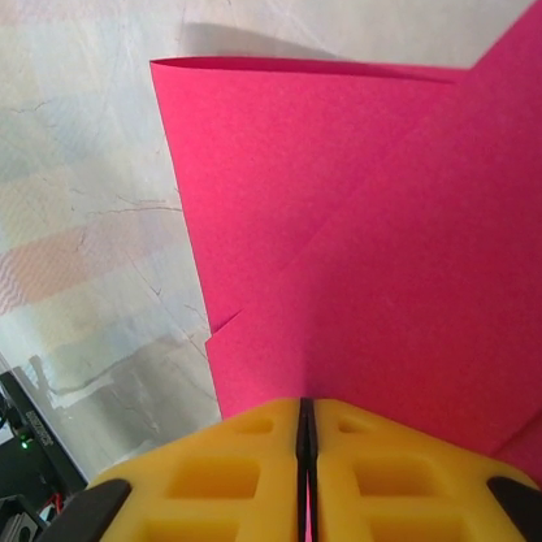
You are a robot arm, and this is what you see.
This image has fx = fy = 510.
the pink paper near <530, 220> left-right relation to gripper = right
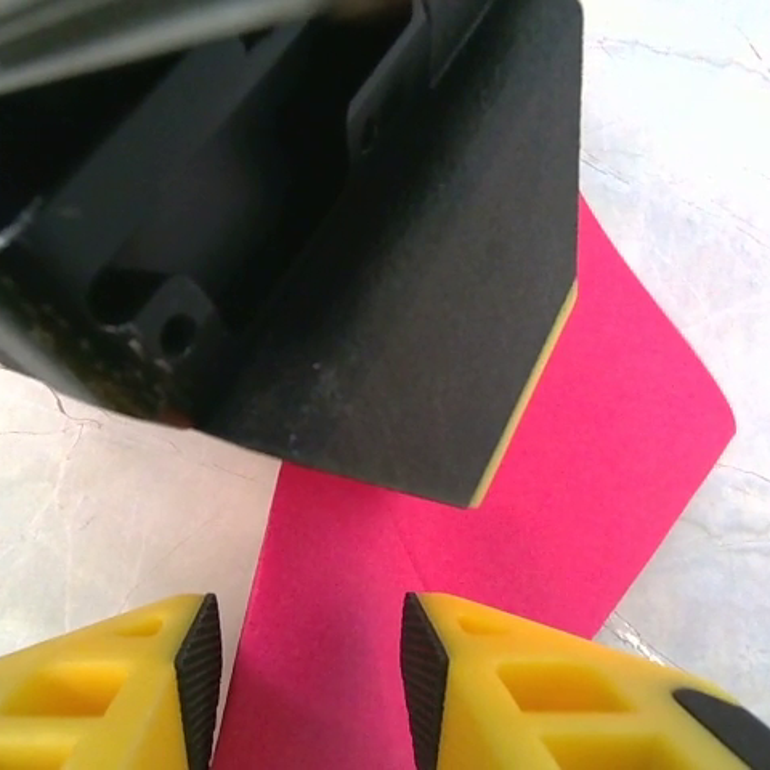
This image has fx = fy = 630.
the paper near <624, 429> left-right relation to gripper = right
